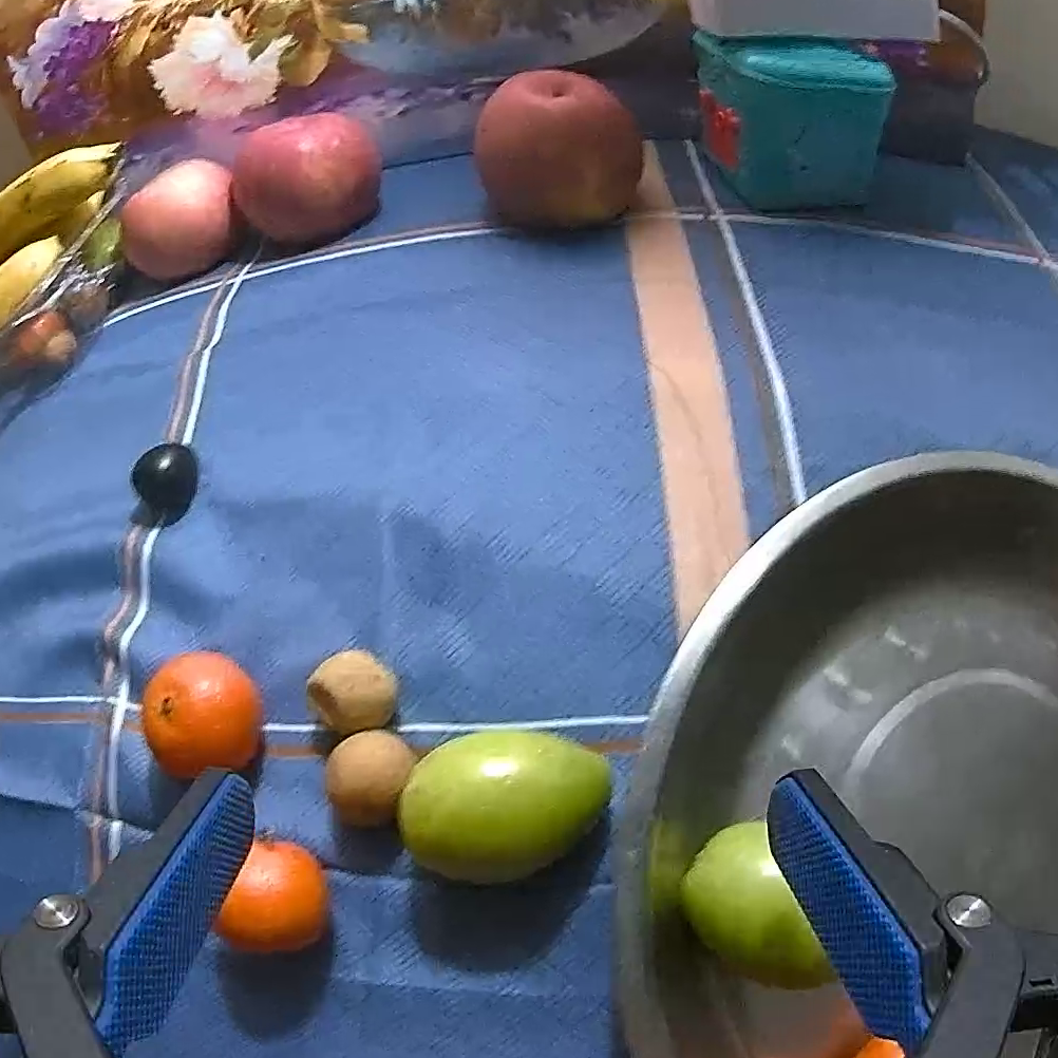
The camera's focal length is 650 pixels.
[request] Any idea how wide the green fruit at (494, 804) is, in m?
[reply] ~0.051 meters
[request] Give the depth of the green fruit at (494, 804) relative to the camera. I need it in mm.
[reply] ~147 millimeters
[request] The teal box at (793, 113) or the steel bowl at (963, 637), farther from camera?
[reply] The teal box
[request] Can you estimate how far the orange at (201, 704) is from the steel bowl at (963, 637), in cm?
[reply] ~23.6 centimeters
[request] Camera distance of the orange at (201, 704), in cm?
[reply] ~17.1 centimeters
